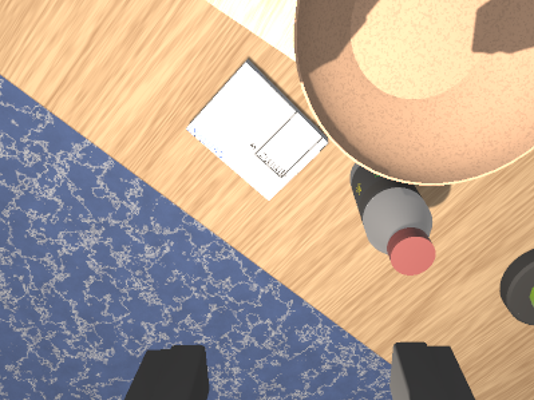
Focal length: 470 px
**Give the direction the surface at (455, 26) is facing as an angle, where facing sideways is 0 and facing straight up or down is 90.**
90 degrees

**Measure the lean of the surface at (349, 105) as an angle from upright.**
35 degrees

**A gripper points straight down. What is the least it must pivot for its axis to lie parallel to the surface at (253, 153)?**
90 degrees

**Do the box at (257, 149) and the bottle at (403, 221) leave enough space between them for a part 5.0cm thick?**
no

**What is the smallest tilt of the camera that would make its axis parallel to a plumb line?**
24 degrees

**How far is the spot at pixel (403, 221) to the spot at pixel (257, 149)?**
14.8cm

